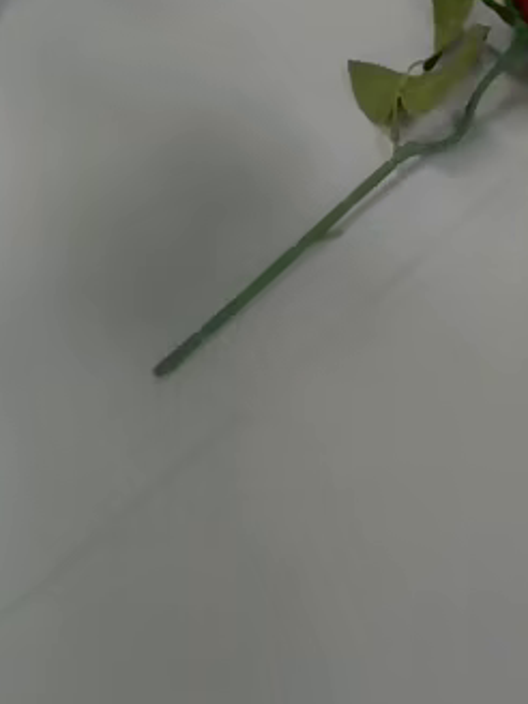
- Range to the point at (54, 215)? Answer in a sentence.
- From where the picture was taken, the point at (54, 215) is about 520 mm away.
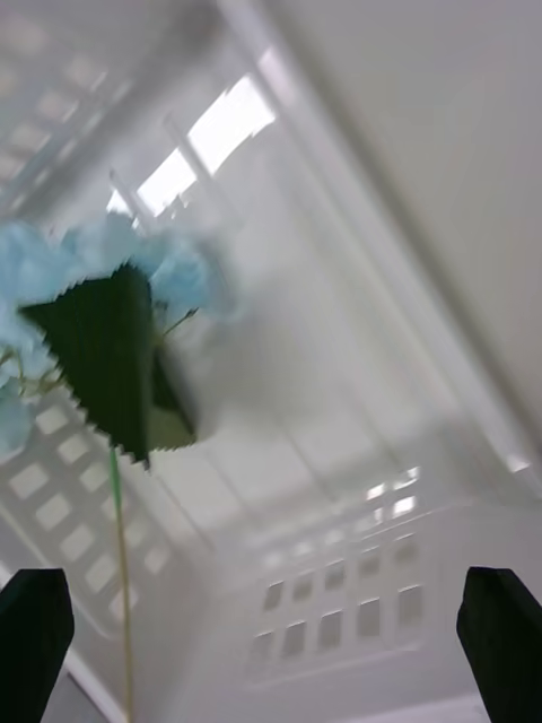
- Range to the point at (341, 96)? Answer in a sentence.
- From where the picture was taken, the point at (341, 96) is about 231 mm away.
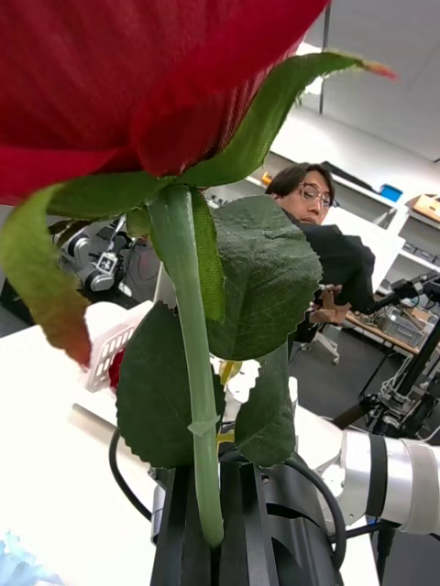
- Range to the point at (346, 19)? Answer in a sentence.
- From where the picture was taken, the point at (346, 19) is about 3144 mm away.
